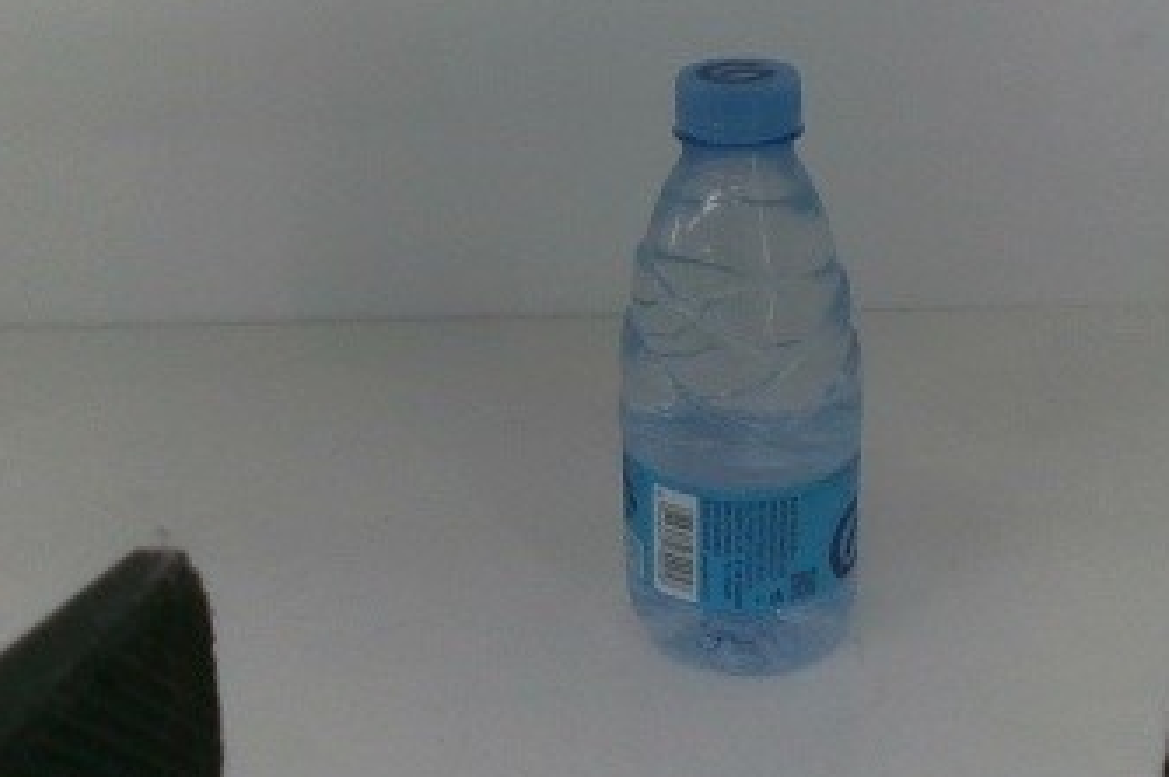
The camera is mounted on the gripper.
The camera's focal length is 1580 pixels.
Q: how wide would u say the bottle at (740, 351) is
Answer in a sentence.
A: The breadth of the bottle at (740, 351) is about 6.0 cm.
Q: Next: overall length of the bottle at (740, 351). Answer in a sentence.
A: Judging from the image, the bottle at (740, 351) is about 16.1 cm long.
